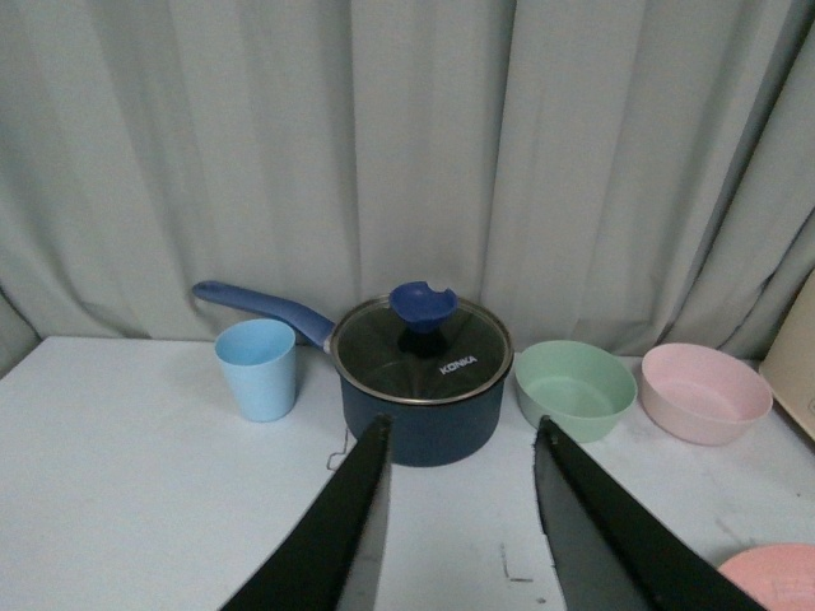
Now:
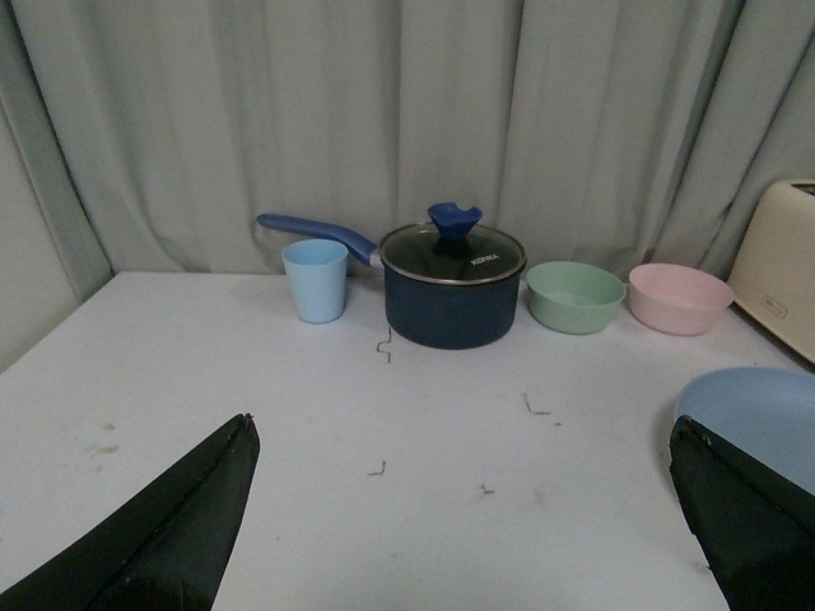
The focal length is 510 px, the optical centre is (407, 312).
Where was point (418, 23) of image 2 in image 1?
[374, 64]
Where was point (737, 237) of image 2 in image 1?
[779, 317]
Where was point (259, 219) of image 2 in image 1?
[194, 290]
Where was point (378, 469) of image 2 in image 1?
out of view
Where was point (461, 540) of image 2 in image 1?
out of view
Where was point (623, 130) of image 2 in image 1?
[640, 191]
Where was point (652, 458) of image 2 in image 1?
out of view
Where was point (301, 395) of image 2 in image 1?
[222, 539]
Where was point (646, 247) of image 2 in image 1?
[664, 323]
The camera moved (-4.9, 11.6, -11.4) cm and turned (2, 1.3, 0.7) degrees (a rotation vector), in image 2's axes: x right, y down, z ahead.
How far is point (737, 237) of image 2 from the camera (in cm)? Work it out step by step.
In image 1: (779, 317)
Lens distortion: small
Corrected for the turn = (779, 317) rotated by (-2, -1.3, -0.7) degrees = (762, 330)
Parallax in y = 330 − 237 = 93 px
Pixels from centre = 330 − 312 = 18 px
Depth = (focal length × move down − pixels from centre × move ahead) / parallax = (510 × 11.6 − 18 × (-11.4)) / 93 = (5916 − (-205.2)) / 93 = 6121.2 / 93 = 65.8 cm
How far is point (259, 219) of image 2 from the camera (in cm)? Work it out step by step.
In image 1: (194, 290)
Lens distortion: small
Corrected for the turn = (194, 290) rotated by (-2, -1.3, -0.7) degrees = (180, 310)
Parallax in y = 310 − 219 = 91 px
Pixels from centre = 310 − 312 = -2 px
Depth = (focal length × move down − pixels from centre × move ahead) / parallax = (510 × 11.6 − (-2) × (-11.4)) / 91 = (5916 − 22.8) / 91 = 5893.2 / 91 = 64.8 cm
